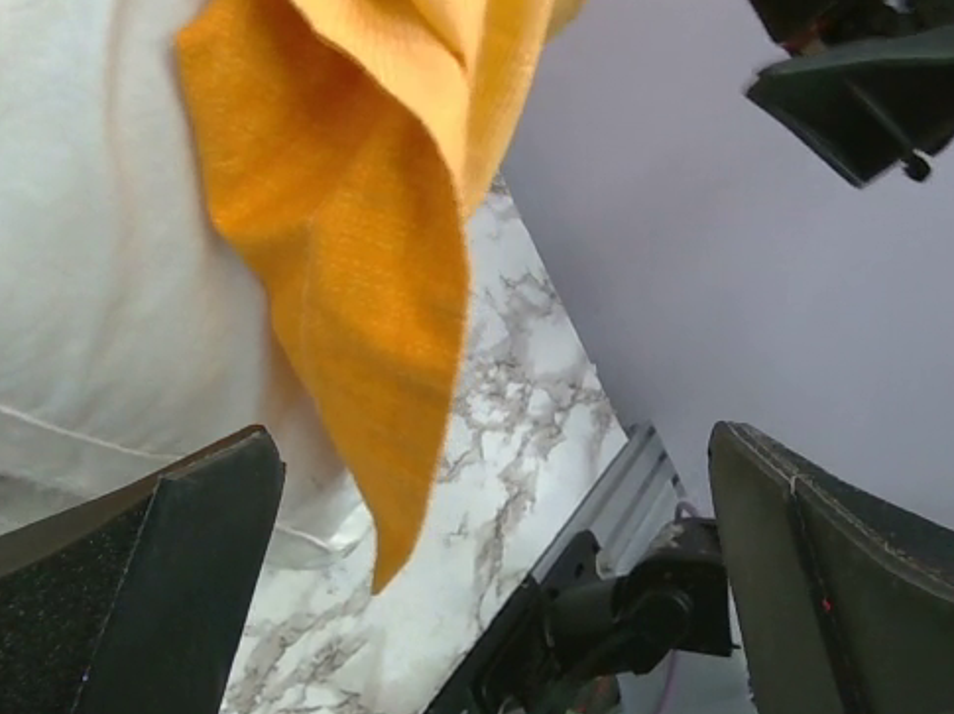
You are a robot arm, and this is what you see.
Question: Is the white pillow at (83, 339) beyond where the jaws end up after a 0.029 metres advance along their pointing direction?
A: Yes
B: No
Answer: A

Question: Lateral offset, tool tip to the white pillow?
A: right: 0.11 metres
B: left: 0.11 metres
Answer: B

Question: How much space is there between your fingertips and the orange cloth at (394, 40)?
A: 0.04 metres
B: 0.19 metres
C: 0.09 metres
Answer: C

